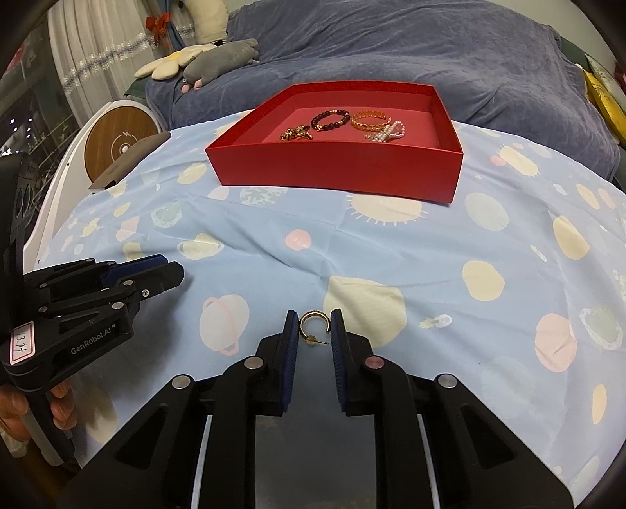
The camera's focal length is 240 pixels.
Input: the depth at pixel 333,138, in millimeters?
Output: Estimated at 281 millimeters.
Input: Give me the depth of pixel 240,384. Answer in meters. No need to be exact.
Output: About 0.07 meters from the camera.
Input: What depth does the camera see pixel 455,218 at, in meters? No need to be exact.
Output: Approximately 0.17 meters.
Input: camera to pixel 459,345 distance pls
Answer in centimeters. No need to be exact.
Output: Its depth is about 11 centimeters.
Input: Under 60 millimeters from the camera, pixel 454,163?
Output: No.
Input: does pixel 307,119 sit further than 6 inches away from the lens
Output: Yes.
